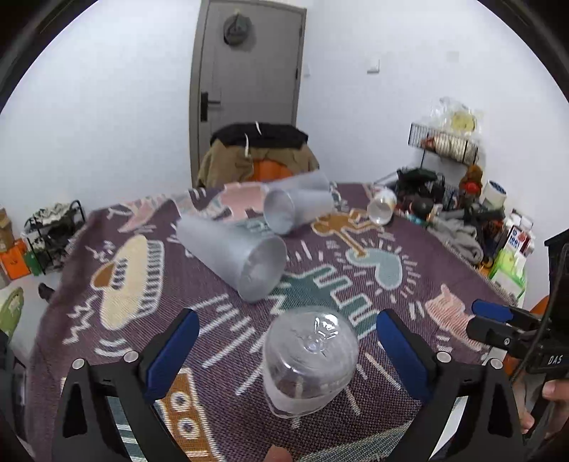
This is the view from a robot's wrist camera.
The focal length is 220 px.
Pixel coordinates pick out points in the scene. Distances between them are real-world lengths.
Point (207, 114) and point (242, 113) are 0.3 meters apart.
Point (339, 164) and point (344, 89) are 0.5 meters apart.
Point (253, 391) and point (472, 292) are 0.4 meters apart.
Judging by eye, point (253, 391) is 0.2 meters from the camera.
